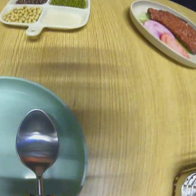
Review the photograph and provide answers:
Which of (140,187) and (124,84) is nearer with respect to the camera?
(140,187)

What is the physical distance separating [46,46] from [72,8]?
11.3cm

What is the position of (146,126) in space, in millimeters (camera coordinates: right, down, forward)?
(69, 41, 235)

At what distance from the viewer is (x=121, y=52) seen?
275 mm

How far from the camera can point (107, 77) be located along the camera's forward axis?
251mm

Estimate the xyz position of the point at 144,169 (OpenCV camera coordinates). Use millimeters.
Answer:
(69, 104, 212)

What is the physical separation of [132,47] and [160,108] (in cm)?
12.0

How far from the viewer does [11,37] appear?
0.252 meters

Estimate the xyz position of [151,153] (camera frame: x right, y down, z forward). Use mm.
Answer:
(78, 81, 223)

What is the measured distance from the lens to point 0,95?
0.643ft

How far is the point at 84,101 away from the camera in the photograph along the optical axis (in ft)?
0.752

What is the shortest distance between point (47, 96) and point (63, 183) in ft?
0.386

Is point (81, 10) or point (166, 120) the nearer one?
point (166, 120)

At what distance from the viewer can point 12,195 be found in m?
0.154

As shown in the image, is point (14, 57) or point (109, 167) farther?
point (14, 57)

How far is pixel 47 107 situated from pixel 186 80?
24.3 cm

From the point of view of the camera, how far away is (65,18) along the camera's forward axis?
27.3 centimetres

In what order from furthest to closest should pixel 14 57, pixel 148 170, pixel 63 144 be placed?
pixel 14 57 > pixel 148 170 > pixel 63 144

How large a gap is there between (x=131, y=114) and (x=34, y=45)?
7.33 inches

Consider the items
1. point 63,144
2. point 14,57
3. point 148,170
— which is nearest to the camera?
point 63,144

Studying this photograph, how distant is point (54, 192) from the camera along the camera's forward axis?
165 millimetres

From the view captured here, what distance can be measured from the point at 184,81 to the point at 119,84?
0.428ft

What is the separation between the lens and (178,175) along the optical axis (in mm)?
220
